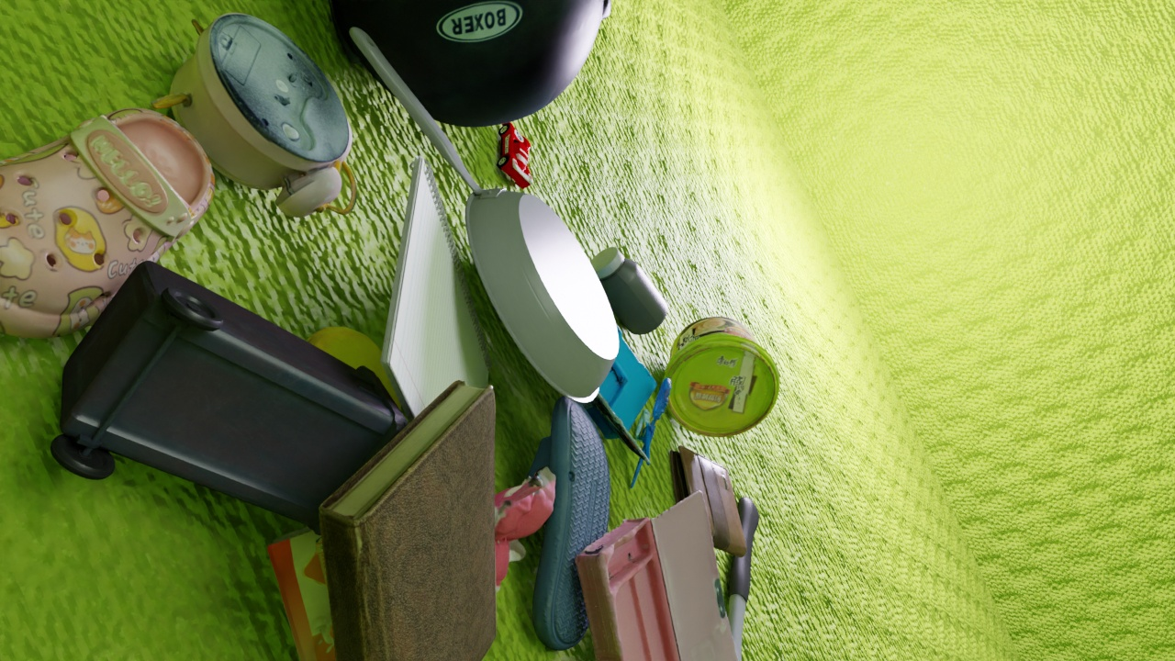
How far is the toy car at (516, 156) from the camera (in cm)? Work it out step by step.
Edges: (512, 123), (514, 183)
Real span across the line of sight ≈ 6.8 cm
Apparent span = sqrt((514 - 512)^2 + (183 - 123)^2) = 60 px
Focal length ≈ 840 px
Distance from the camera = focal length * real span / apparent span = 840 * 6.8 / 60 = 95.2 cm
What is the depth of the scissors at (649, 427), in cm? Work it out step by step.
Edges: (667, 377), (632, 487)
Real span across the line of sight ≈ 12.6 cm
Apparent span = sqrt((667 - 632)^2 + (487 - 377)^2) = 115 px
Distance from the camera = focal length * real span / apparent span = 840 * 12.6 / 115 = 92.0 cm
